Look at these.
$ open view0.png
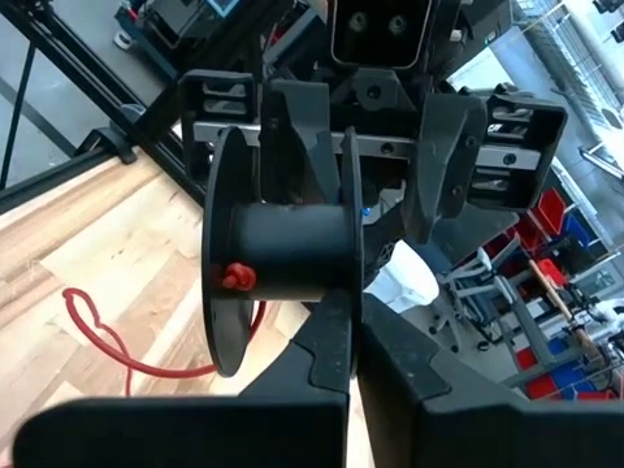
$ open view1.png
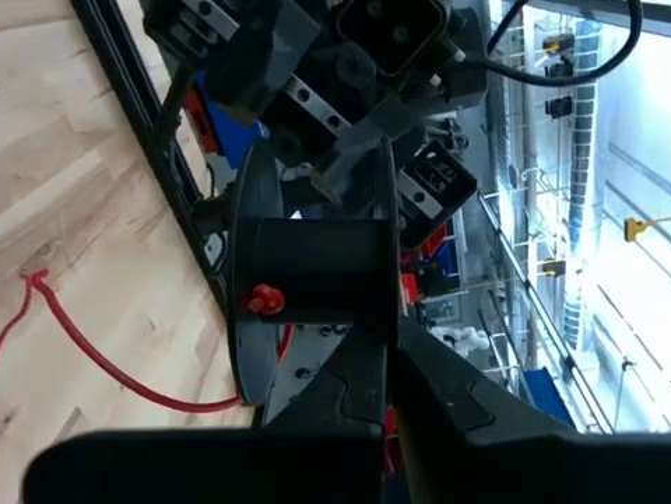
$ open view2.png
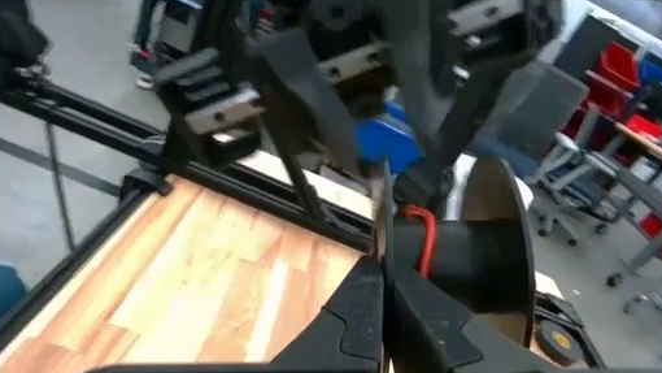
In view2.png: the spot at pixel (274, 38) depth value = 182 mm.
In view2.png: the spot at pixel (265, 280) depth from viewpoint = 515 mm.
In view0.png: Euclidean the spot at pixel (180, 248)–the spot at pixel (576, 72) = 4935 mm.
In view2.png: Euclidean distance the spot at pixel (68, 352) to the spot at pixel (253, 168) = 414 mm.
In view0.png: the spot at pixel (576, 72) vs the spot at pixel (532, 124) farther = The spot at pixel (576, 72).
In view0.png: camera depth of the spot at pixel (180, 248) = 548 mm.
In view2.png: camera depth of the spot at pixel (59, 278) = 406 mm.
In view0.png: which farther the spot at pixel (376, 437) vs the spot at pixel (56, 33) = The spot at pixel (56, 33).
